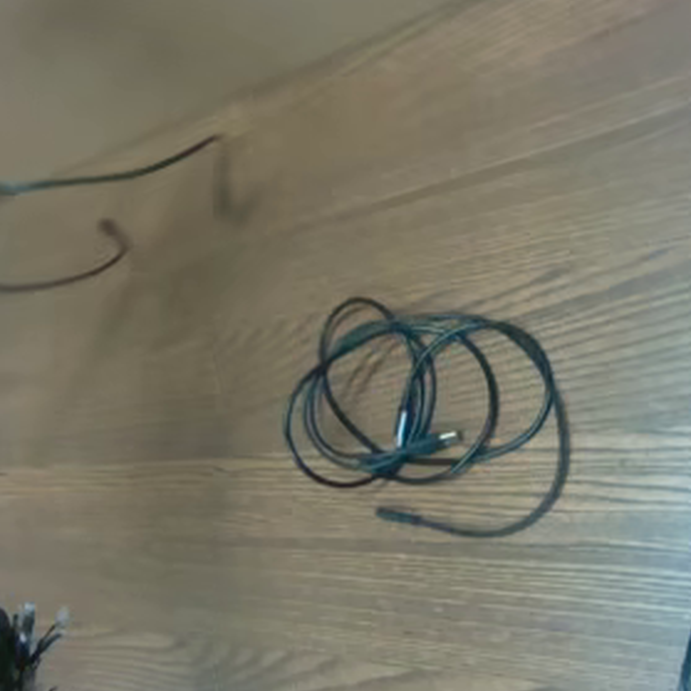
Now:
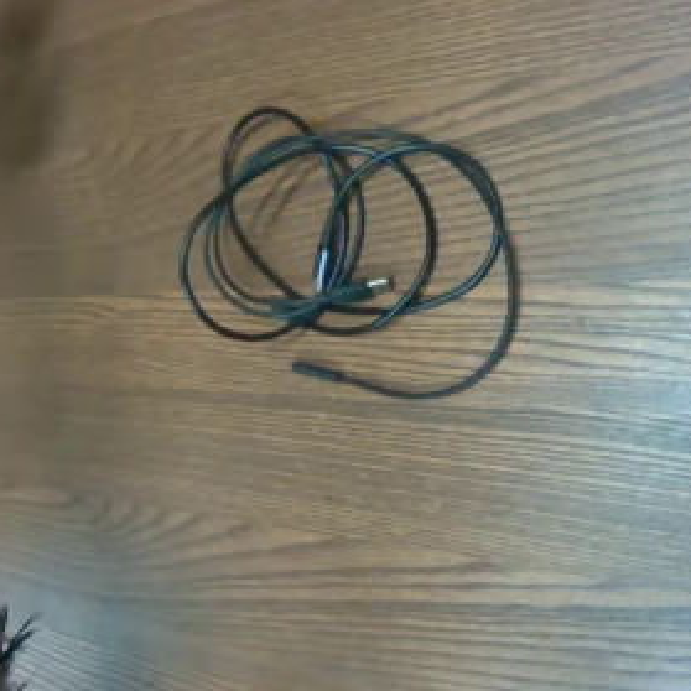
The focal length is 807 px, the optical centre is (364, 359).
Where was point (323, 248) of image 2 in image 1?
[402, 410]
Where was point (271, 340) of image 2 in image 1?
[357, 490]
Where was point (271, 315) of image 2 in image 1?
[358, 468]
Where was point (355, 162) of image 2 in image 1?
[428, 339]
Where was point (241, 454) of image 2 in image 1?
[330, 594]
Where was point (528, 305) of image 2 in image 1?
[577, 452]
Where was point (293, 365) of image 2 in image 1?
[376, 512]
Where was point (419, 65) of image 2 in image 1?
[479, 262]
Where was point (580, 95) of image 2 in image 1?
[610, 279]
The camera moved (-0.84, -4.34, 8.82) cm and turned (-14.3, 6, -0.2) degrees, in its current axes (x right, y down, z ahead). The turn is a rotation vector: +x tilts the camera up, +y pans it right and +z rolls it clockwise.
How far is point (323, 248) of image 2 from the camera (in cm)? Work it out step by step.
Match in image 1: (402, 410)
Lens distortion: small
With the camera's turn undone = (402, 410) rotated by (14.3, -6, 0.2) degrees = (317, 207)
Disparity in y = 207 - 248 = -41 px
Pixels from centre = 207 - 359 = -152 px
Depth = (focal length * move down - pixels from centre * move ahead) / disparity = (807 * (-4.34) - (-152) * 8.82) / (-41) = (-3502.38 - (-1340.64)) / (-41) = -2161.74 / (-41) = 52.7 cm
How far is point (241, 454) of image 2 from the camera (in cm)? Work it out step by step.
Match in image 1: (330, 594)
Lens distortion: small
With the camera's turn undone = (330, 594) rotated by (14.3, -6, 0.2) degrees = (247, 387)
Disparity in y = 387 - 454 = -67 px
Pixels from centre = 387 - 359 = 28 px
Depth = (focal length * move down - pixels from centre * move ahead) / disparity = (807 * (-4.34) - 28 * 8.82) / (-67) = (-3502.38 - 246.96) / (-67) = -3749.34 / (-67) = 56.0 cm
